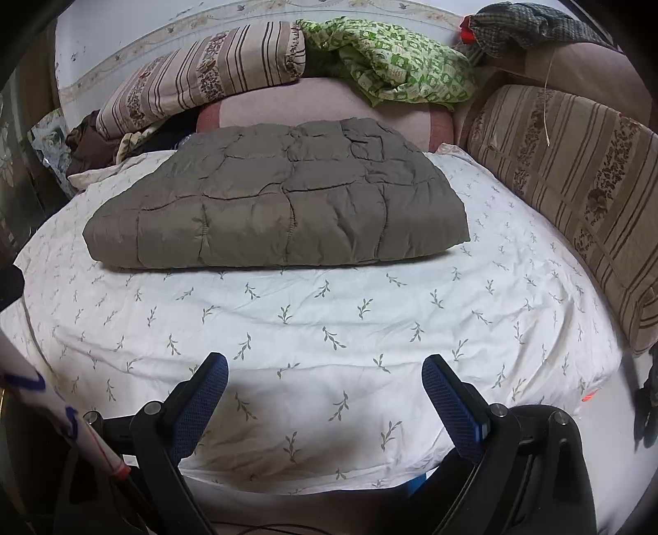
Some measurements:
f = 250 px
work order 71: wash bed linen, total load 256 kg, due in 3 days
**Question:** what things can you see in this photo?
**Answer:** there's a bed with a printed sheet, a folded quilted item, several pillows and cushions, and two black gripper fingers at the bottom.

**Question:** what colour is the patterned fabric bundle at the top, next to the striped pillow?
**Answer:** green and white

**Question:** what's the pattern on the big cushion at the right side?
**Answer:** stripes with floral bands

**Question:** What is the depth value of the white leaf-print bedsheet at column 329, row 329? Roughly is fine. Use a full sentence.
**Answer:** The scene depth at the white leaf-print bedsheet at column 329, row 329 is 23 cm.

**Question:** Based on this photo, what's the distance between the pink bolster at column 312, row 107 and the white leaf-print bedsheet at column 329, row 329? Roughly is fine. Use a full sentence.
**Answer:** The 3D distance between the pink bolster at column 312, row 107 and the white leaf-print bedsheet at column 329, row 329 comes to 65 cm.

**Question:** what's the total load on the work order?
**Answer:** the total load is 256 kg.

**Question:** Could you tell me how far apart the grey-brown quilted garment at column 275, row 205 and the surface at column 344, row 226 really are? Roughly is fine. Use a full sentence.
**Answer:** The distance of the grey-brown quilted garment at column 275, row 205 from the surface at column 344, row 226 is about 7 cm.

